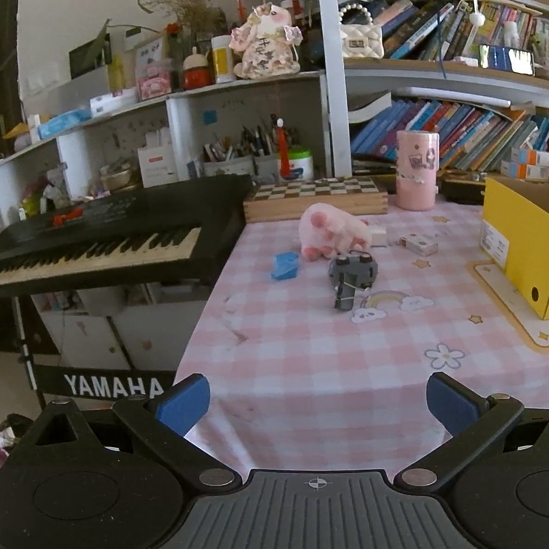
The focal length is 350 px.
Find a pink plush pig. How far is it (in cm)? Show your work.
Location: (329, 231)
Edges: (299, 234), (366, 224)
Apparent span = √((366 − 299)² + (234 − 224)²) = 68 px
True span ≈ 10.0 cm
Depth = focal length × true span / apparent span = 350 × 10.0 / 68 = 51.5 cm
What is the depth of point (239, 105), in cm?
92.4
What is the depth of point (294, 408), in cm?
30.4
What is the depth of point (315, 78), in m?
0.778
